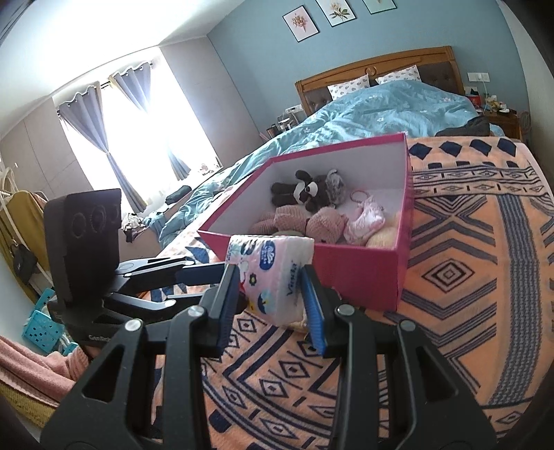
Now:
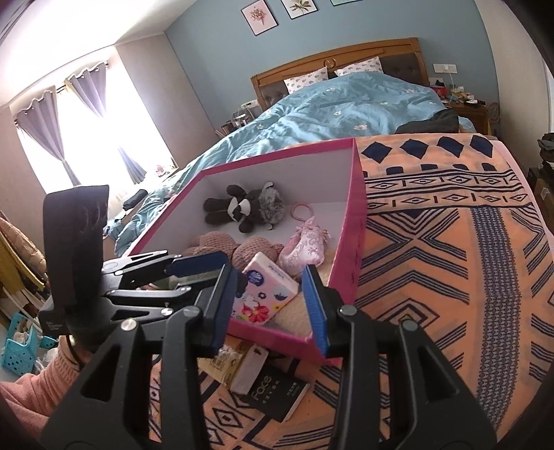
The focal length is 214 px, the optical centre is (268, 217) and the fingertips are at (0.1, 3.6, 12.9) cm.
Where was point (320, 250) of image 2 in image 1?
[381, 214]
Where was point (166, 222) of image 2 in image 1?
[234, 203]
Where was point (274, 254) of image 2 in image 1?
[342, 223]
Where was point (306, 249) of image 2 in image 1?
[371, 214]
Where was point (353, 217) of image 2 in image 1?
[406, 198]
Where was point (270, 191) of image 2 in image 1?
[335, 176]
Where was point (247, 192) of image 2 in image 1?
[313, 177]
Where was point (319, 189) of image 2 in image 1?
[377, 176]
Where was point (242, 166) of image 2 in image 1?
[310, 154]
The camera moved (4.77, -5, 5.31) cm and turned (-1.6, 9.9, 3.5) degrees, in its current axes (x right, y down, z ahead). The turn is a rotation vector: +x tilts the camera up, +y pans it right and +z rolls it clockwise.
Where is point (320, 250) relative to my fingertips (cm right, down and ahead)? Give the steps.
Match in image 1: (381, 214)
Lens distortion: large, but it mostly cancels out here
Corrected for the turn = (381, 214) rotated by (1.6, -9.9, -3.5) degrees = (337, 203)
Parallax in y = 203 - 250 = -47 px
Pixels from centre = 203 - 217 = -14 px
Depth = (focal length × move down - pixels from centre × move ahead) / parallax = (214 × (-5) - (-14) × 5.31) / (-47) = (-1070 - (-74.34)) / (-47) = -995.66 / (-47) = 21.2 cm
Right of the camera ≈ 5.3 cm
Down from the camera ≈ 3.4 cm
From the fingertips = (right, down, depth) - fingertips = (5.3, 3.4, 21.2) - (0.1, 3.6, 12.9) = (5.2, -0.2, 8.3) cm
Between the fingers? no
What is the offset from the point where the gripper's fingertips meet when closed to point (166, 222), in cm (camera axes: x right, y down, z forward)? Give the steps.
Match in image 1: (234, 203)
Lens distortion: too large to triangulate
Depth by eye ≈ 32.7 cm
Right of the camera ≈ -17.1 cm
Down from the camera ≈ 0.8 cm
From the fingertips = (right, down, depth) - fingertips = (-17.1, 0.8, 32.7) - (0.1, 3.6, 12.9) = (-17.2, -2.8, 19.8) cm
Between the fingers? no
